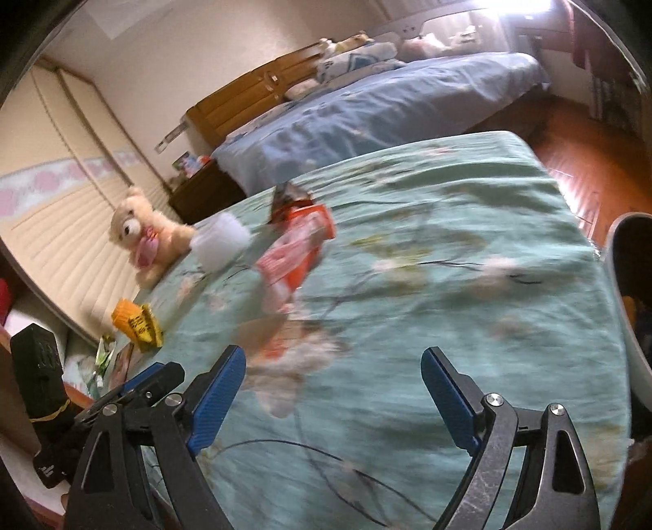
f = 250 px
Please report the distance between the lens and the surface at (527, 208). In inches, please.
~6.2 in
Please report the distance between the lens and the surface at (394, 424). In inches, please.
~4.6 in
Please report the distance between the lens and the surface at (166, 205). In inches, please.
~68.0 in
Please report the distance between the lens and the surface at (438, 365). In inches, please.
~3.7 in
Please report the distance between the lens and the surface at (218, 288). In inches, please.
~11.8 in
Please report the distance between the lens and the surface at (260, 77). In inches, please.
~68.8 in
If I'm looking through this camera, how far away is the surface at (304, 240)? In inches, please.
~8.6 in
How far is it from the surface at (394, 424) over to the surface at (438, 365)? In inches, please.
~2.0 in
